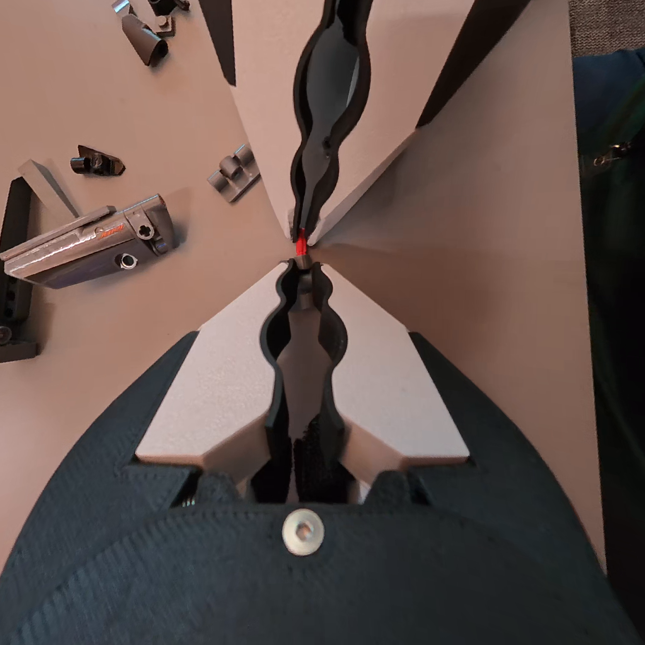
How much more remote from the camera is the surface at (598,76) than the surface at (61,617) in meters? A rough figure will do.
around 0.19 meters
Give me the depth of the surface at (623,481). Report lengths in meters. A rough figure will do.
around 0.19 meters
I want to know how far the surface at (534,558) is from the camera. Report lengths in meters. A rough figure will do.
around 0.05 meters
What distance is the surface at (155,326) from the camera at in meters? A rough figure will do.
around 0.15 meters
